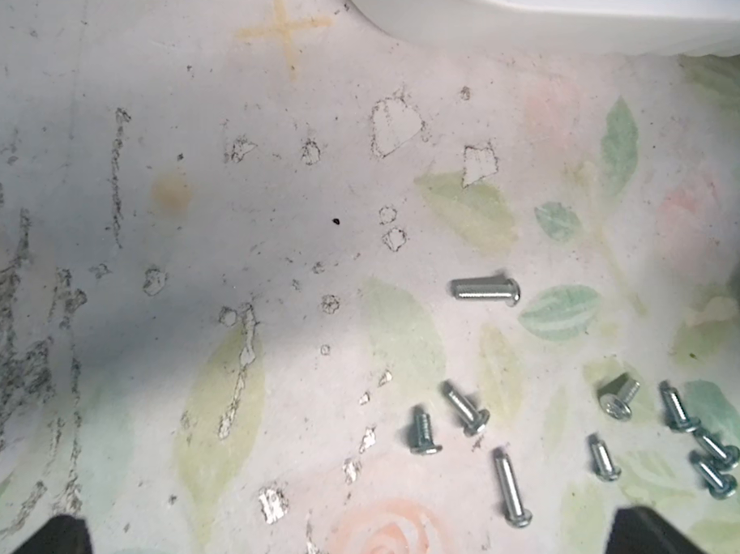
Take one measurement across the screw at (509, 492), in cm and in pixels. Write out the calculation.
True size ≈ 2.8 cm
Opposite edges: (494, 452), (522, 527)
Size in pixels = √((522 - 494)² + (527 - 452)²) = 80 px
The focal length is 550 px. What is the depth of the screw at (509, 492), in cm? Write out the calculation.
Depth = focal length × true size / size in pixels = 550 × 2.8 / 80 = 19.2 cm
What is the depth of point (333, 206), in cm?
18.8
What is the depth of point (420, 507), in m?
0.19
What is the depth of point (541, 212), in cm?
21.0
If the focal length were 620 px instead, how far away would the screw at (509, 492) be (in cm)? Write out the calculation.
Depth = focal length × true size / size in pixels = 620 × 2.8 / 80 = 21.7 cm
